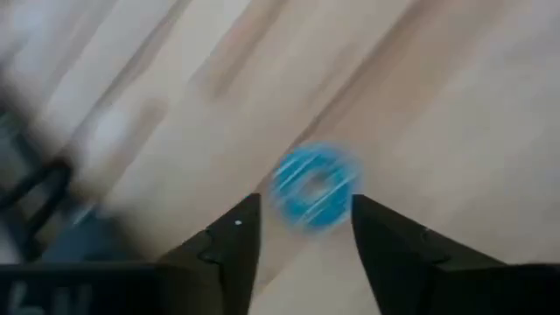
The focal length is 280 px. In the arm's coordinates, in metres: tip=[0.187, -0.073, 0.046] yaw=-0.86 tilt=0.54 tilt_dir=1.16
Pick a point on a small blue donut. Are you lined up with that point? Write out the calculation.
Small blue donut: pixel (312, 185)
Spot straight below the gripper: (323, 206)
Error right in the image ≈ -0.005 m
Error up in the image ≈ 0.011 m
Image right, in the arm's axes = (cos(yaw), sin(yaw)) = (cos(-0.86), sin(-0.86)) = (0.652, -0.758)
Image up, in the arm's axes = (-sin(yaw), cos(yaw)) = (0.758, 0.652)
Move = error right × image right + error up × image up = -0.005 × (0.652, -0.758) + 0.011 × (0.758, 0.652) = (0.005, 0.011) m
Goal = tip + move = (0.187, -0.073) + (0.005, 0.011) = (0.192, -0.062) m
Length of the move = √(0.005² + 0.011²) = 0.012 m
Lined up (within 0.02 m)? 0.012 < 0.02, so yes
